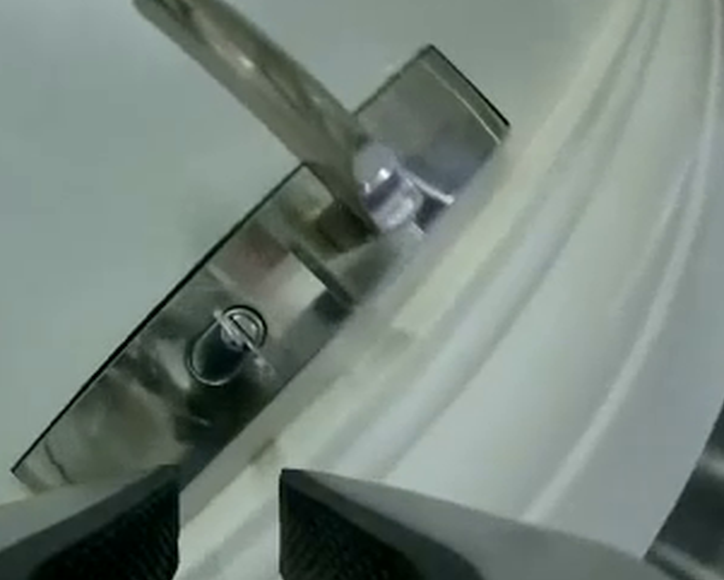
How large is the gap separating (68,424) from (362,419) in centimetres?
13.8

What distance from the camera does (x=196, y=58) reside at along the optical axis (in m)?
0.11

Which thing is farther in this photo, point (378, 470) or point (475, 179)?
point (475, 179)

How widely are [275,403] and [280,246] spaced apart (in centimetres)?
7.3

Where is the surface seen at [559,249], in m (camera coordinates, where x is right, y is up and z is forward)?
(0.101, 0.020, 0.189)

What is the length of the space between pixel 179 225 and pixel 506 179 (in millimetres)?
183

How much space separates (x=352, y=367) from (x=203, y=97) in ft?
0.51

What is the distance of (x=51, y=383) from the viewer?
0.13 metres

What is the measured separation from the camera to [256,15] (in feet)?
0.58

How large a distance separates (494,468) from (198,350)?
0.469 feet

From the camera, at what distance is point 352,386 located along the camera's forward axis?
0.17 m

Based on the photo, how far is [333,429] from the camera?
15.2cm

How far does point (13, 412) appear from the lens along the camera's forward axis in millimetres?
118

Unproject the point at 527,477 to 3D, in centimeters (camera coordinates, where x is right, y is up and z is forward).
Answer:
(8.1, -8.3, 16.3)

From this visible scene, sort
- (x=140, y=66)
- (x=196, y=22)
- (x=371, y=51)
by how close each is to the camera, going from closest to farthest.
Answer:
(x=196, y=22), (x=140, y=66), (x=371, y=51)

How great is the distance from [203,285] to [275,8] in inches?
6.61

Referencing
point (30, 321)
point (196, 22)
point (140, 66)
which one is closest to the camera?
point (196, 22)

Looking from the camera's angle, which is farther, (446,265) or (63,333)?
(446,265)

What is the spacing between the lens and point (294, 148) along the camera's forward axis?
4.76 inches

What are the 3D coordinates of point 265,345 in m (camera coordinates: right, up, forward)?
(-0.042, -0.025, 0.159)

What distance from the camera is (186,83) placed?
0.16 meters

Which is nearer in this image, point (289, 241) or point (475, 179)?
point (289, 241)

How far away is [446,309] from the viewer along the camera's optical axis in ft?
0.57
